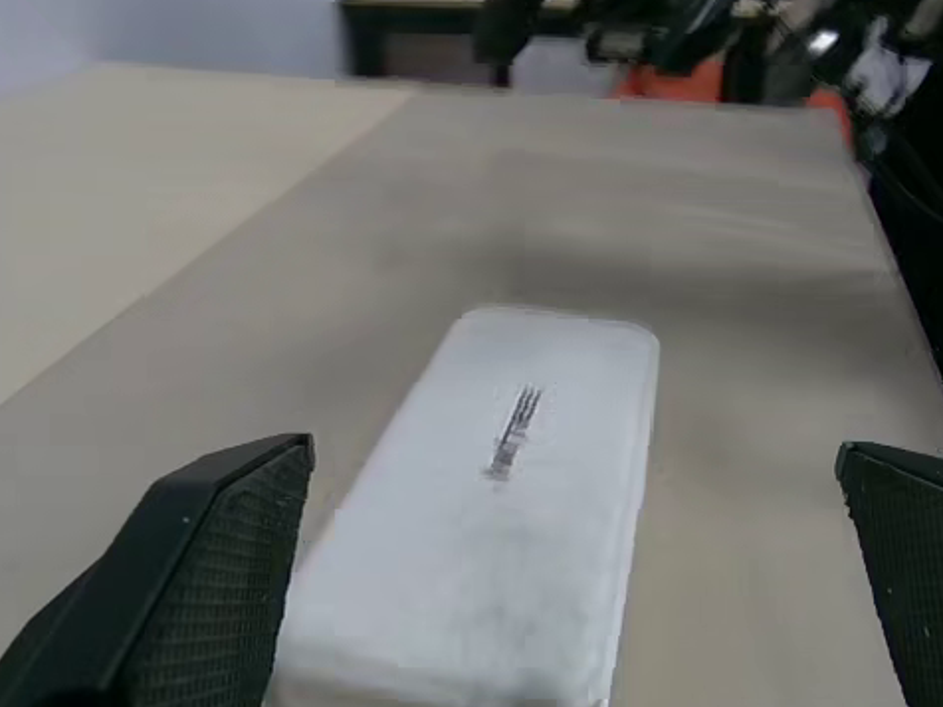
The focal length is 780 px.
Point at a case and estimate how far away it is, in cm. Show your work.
Pixel: (476, 533)
Edge pixels: (338, 510), (633, 559)
Apparent span = √((633 − 338)² + (559 − 510)²) = 299 px
Actual span ≈ 8.5 cm
Depth = focal length × actual span / apparent span = 780 × 8.5 / 299 = 22.2 cm
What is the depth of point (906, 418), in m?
0.320
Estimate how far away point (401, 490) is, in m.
0.234
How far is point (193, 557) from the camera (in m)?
0.067
